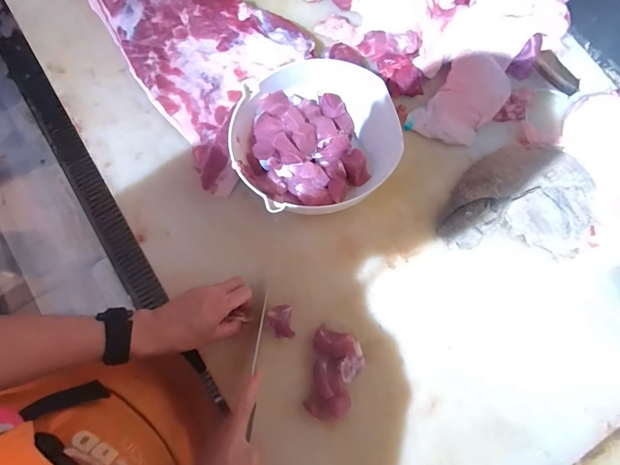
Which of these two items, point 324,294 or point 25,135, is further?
point 25,135

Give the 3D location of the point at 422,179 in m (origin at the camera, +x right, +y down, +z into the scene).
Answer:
(0.178, -0.084, 0.557)

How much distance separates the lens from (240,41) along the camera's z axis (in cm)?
53.9

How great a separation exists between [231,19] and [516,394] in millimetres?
701

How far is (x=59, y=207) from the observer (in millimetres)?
1418

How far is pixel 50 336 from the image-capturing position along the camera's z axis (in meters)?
0.35

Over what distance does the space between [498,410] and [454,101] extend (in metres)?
0.47

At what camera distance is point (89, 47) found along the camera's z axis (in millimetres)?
604

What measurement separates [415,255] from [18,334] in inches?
19.04

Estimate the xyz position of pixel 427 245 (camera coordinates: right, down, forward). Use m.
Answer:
(0.178, 0.019, 0.531)

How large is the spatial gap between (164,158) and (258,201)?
0.17 metres

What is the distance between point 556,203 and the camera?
19.60 inches

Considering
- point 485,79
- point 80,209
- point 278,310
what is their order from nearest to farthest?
point 278,310
point 485,79
point 80,209

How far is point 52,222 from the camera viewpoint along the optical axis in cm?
140.9

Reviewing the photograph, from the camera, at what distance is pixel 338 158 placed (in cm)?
52.1

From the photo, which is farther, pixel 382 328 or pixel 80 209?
pixel 80 209

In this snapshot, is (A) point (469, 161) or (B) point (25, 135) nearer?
(A) point (469, 161)

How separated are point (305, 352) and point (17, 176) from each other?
1.57 metres

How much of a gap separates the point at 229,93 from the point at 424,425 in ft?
1.84

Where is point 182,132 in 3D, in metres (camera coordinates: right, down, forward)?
(-0.201, -0.159, 0.555)

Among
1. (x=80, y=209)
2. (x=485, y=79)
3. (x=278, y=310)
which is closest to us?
(x=278, y=310)

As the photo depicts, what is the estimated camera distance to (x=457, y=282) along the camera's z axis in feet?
1.70

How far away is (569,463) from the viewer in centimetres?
47.9
